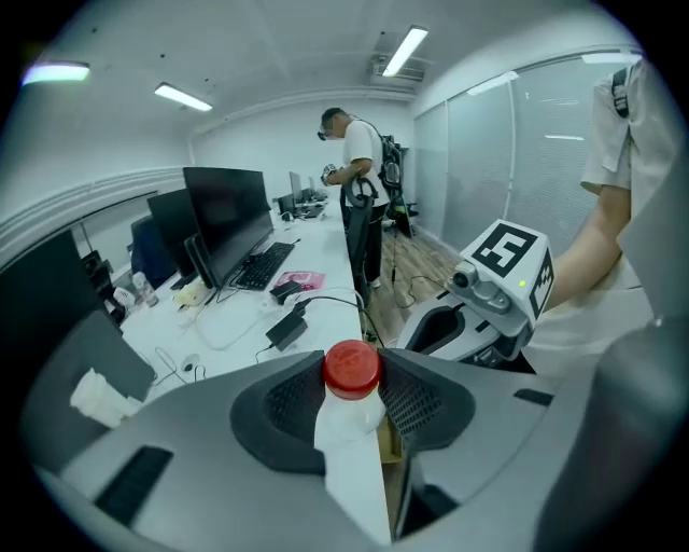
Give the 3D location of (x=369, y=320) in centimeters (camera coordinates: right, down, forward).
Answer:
(20.3, 41.8, 139.1)

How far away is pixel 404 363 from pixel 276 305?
1.480 feet

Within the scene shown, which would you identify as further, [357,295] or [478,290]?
[357,295]

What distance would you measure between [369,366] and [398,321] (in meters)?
1.394

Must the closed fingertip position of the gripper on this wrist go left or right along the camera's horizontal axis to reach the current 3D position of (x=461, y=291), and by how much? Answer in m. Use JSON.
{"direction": "right", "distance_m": 0.117}

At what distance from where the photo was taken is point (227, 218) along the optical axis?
0.489 m

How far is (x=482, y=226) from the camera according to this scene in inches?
67.25

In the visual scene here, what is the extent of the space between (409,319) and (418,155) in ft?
12.341

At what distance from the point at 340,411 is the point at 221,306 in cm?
54.7

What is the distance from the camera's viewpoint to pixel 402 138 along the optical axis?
9.025ft

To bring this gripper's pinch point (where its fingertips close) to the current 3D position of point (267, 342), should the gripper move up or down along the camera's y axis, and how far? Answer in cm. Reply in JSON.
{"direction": "down", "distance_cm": 12.8}

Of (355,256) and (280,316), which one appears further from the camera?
(355,256)

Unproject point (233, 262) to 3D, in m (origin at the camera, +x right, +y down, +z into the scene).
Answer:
(-0.416, -0.040, 0.523)

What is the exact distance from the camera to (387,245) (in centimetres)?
282.8

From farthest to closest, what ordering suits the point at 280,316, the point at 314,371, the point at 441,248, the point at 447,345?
the point at 441,248 > the point at 280,316 > the point at 447,345 > the point at 314,371

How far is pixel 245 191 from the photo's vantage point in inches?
24.10

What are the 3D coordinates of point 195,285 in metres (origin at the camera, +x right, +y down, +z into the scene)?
(-0.635, 0.050, 0.535)

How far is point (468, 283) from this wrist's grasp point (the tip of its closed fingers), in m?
0.129

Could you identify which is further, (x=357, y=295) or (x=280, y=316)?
(x=357, y=295)

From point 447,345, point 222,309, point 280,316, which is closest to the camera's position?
point 447,345

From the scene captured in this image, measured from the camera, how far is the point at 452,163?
6.327 feet

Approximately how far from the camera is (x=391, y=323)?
52.83 inches

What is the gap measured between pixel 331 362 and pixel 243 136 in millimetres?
4330

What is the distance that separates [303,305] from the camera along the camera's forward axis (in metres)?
0.430

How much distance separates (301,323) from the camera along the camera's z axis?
1.178ft

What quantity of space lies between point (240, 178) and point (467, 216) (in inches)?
102.25

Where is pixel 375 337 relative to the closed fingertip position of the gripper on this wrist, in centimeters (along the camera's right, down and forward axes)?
(21.1, 44.7, 108.6)
